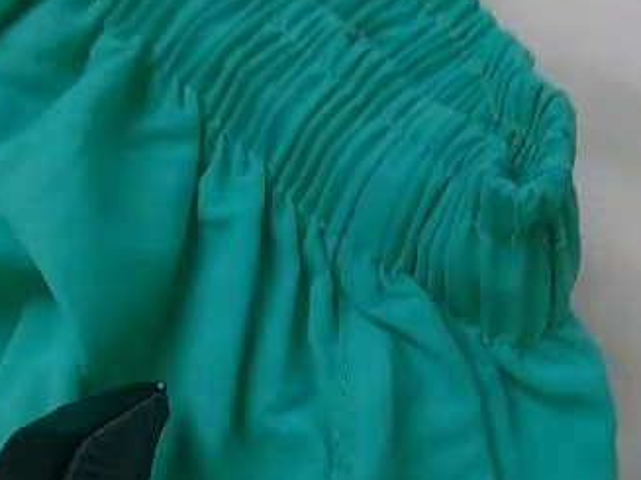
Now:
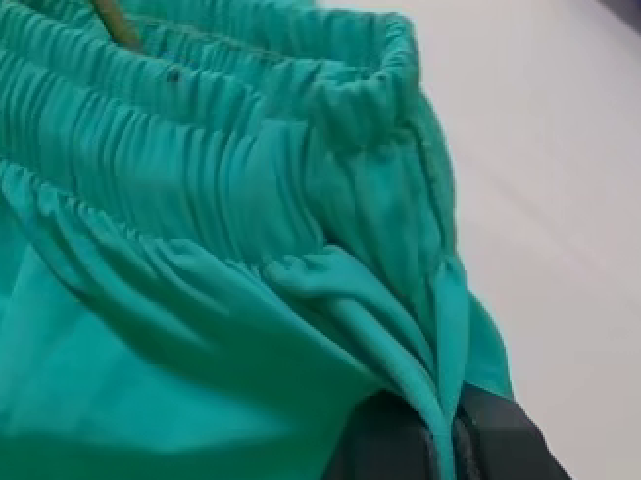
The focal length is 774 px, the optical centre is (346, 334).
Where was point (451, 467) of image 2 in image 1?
on the gripper
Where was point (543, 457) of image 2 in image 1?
on the gripper
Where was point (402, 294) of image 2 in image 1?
moved
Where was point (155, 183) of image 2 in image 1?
moved
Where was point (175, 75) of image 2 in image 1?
moved
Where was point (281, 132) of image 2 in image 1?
moved
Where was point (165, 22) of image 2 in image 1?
moved
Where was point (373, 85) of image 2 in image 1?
moved
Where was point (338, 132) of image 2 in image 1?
moved
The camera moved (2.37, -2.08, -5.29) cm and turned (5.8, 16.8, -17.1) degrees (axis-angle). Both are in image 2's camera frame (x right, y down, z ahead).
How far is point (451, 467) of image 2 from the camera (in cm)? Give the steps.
Same point in image 1: it moves with the camera, so can't triangulate
Estimated depth ≈ 7.6 cm
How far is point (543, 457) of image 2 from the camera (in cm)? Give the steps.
Same point in image 1: it moves with the camera, so can't triangulate
Estimated depth ≈ 7.4 cm
